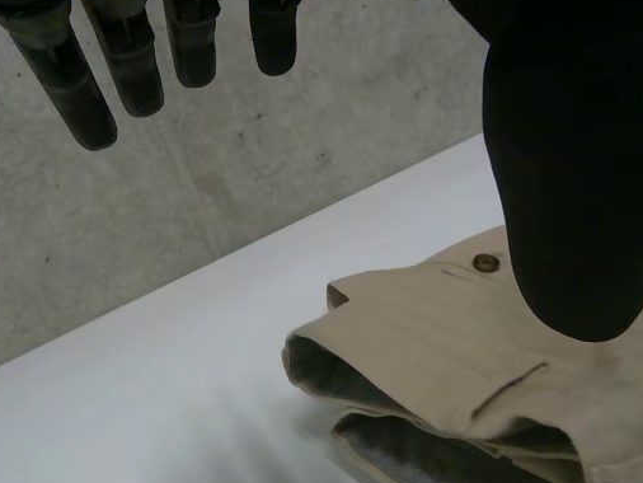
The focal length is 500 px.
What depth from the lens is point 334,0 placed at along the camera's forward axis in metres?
0.758

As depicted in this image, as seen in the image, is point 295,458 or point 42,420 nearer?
point 295,458

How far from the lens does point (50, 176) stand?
61.5cm

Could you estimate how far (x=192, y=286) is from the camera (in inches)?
25.53

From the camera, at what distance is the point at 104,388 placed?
0.449 meters

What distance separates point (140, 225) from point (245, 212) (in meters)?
0.154

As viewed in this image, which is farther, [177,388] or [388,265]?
[388,265]

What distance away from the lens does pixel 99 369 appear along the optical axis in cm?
49.5

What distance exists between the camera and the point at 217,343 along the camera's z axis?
0.456m

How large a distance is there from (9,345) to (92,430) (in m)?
0.323

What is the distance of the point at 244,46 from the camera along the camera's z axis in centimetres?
70.5

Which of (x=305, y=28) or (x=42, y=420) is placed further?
(x=305, y=28)

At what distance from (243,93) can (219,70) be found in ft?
0.149

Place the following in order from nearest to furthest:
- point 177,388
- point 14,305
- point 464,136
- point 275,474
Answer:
point 275,474 < point 177,388 < point 14,305 < point 464,136

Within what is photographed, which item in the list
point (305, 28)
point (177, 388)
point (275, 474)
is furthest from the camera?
point (305, 28)

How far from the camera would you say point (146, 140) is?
66.3cm

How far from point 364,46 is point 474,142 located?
245 millimetres

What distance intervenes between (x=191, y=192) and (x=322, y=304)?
1.074ft

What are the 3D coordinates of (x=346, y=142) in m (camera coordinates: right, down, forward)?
(0.038, -0.156, 0.802)

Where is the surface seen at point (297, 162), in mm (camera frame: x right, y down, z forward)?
(-37, -121, 769)

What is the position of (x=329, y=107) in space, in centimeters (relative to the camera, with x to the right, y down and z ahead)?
(1.2, -20.7, 78.0)

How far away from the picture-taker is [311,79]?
2.493ft

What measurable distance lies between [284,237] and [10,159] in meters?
0.365
